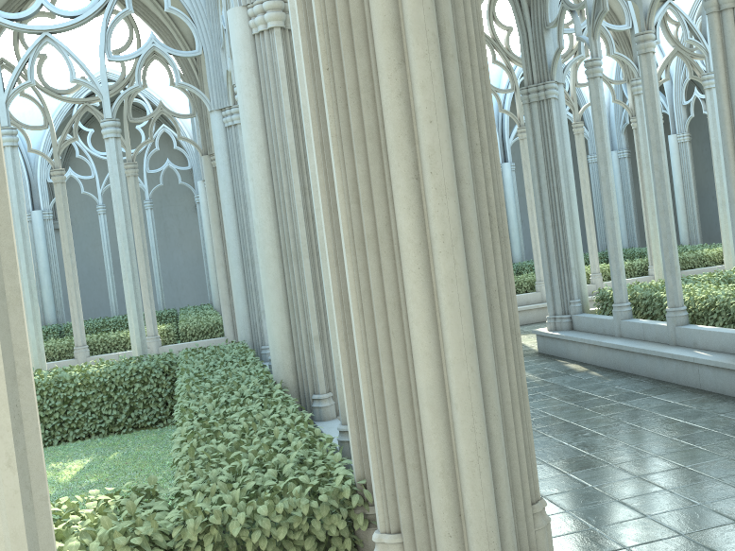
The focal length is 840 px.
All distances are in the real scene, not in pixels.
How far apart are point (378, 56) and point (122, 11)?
29.7 ft

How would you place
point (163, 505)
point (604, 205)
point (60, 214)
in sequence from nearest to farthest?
point (163, 505)
point (604, 205)
point (60, 214)

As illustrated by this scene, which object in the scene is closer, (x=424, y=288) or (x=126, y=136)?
(x=424, y=288)

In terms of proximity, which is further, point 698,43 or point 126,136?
point 126,136

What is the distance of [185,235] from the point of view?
2835cm

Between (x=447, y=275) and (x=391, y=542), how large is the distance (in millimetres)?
1098

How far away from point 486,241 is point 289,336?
154 inches

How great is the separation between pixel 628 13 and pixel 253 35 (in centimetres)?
798

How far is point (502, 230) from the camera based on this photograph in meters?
3.46

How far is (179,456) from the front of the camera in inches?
193

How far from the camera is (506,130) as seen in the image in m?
26.3

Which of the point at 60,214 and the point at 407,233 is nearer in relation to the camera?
the point at 407,233

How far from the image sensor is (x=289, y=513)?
4.12 metres

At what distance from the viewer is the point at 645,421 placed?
25.8 ft

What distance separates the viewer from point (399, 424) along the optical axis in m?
3.33

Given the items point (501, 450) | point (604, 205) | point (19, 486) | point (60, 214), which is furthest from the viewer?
point (60, 214)

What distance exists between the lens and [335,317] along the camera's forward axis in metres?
3.77

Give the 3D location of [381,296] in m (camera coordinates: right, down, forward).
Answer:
(0.05, 0.08, 3.31)

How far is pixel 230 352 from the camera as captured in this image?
32.6ft

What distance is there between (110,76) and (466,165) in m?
22.5

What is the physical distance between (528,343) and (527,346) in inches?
13.1

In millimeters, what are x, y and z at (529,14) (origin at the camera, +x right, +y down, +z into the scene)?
(2423, -3900, 12388)

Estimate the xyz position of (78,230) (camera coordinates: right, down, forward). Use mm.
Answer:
(-9387, -1481, 27631)
